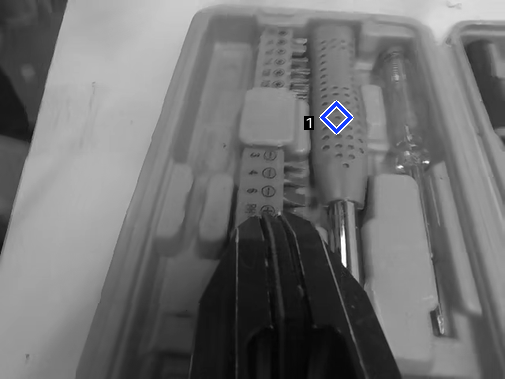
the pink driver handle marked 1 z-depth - 13 centimeters
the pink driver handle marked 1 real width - 2 centimeters
